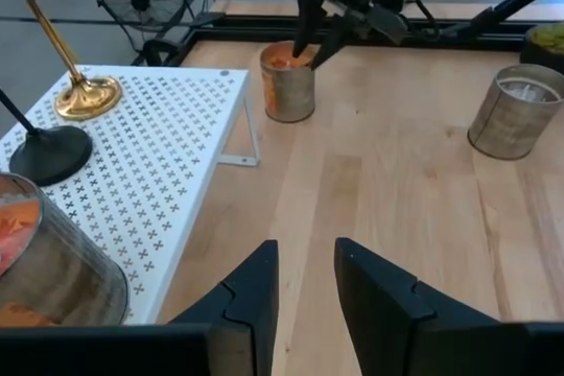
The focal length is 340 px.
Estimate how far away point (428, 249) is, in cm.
36.4
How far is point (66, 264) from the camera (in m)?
0.155
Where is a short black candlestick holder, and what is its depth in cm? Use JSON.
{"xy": [52, 155], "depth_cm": 28.1}
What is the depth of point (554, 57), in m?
0.479
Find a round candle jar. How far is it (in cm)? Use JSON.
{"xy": [26, 275], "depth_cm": 13.6}
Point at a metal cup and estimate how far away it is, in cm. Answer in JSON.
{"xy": [531, 89], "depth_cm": 39.8}
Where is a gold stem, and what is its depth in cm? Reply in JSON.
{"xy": [62, 48], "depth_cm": 31.3}
